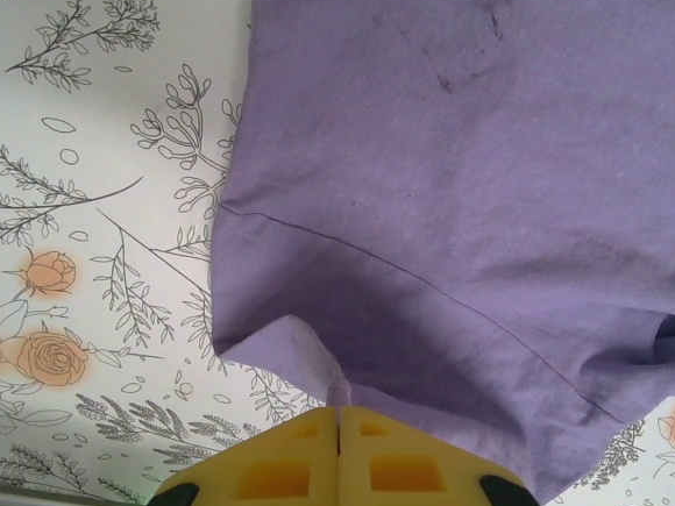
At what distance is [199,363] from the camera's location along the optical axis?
0.196 metres

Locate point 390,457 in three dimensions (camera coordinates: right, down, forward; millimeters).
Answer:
(8, 32, 70)

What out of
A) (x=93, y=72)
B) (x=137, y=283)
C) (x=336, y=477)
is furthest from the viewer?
(x=137, y=283)

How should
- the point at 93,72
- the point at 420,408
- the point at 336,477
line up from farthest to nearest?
the point at 420,408
the point at 93,72
the point at 336,477

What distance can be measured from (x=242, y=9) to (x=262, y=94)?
0.094 ft

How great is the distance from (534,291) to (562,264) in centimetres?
1.6

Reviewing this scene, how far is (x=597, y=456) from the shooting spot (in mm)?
221

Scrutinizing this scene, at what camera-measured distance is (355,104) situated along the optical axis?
0.168 m

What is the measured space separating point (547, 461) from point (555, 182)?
13.8 cm

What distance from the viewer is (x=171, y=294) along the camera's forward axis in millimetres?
186

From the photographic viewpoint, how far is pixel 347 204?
179mm

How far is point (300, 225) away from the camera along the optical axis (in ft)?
0.592

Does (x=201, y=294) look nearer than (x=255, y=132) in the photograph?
No

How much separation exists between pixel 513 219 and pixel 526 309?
0.138 feet

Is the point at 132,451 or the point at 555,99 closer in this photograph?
the point at 555,99

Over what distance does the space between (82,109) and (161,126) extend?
0.028 m

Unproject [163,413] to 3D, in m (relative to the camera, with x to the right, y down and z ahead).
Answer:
(-0.079, 0.073, 0.202)

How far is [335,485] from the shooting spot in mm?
61

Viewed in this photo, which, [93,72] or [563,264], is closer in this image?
[93,72]

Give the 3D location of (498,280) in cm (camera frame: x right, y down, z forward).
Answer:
(6.8, 1.2, 19.1)

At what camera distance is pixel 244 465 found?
0.069 metres

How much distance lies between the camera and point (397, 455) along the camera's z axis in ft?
0.230

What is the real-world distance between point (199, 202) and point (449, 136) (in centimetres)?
10.0
